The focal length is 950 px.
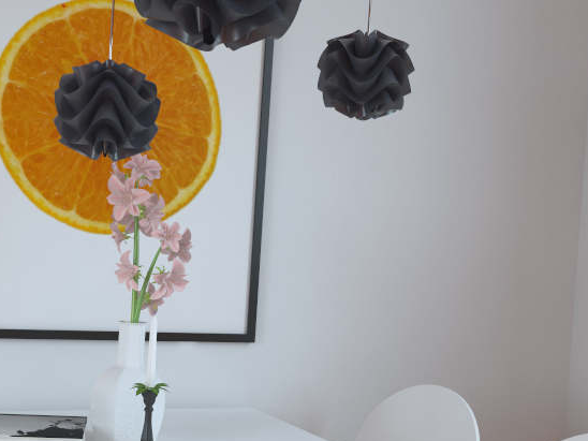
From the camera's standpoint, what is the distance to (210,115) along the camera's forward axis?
233 cm

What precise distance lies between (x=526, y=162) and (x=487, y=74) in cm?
28

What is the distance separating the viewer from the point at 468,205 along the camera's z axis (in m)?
2.69

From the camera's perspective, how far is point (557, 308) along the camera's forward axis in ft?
9.29

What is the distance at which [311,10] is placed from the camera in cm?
246

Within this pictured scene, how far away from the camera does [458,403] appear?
85.8 inches

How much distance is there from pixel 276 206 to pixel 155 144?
0.36 meters

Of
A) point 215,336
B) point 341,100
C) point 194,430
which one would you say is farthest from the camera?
point 215,336

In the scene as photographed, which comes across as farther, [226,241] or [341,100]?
[226,241]

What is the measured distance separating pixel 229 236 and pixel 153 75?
1.40 feet

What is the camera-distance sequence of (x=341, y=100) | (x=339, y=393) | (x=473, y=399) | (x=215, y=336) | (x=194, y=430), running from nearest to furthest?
1. (x=341, y=100)
2. (x=194, y=430)
3. (x=215, y=336)
4. (x=339, y=393)
5. (x=473, y=399)

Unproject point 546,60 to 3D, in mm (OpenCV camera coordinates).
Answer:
(730, -461, 2806)

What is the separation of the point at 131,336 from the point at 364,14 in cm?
115

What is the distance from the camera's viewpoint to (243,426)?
210cm

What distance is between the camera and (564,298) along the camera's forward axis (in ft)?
9.33

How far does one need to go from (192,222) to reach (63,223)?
314mm

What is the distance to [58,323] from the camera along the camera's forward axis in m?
2.16

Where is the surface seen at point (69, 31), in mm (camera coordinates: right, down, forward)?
(-512, -429, 2177)

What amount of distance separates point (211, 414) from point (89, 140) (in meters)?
0.94

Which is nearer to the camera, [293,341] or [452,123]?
[293,341]

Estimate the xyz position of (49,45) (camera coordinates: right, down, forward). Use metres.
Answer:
(-0.55, -0.39, 2.16)

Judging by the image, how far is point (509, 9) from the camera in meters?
2.74

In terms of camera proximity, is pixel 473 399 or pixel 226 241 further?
pixel 473 399
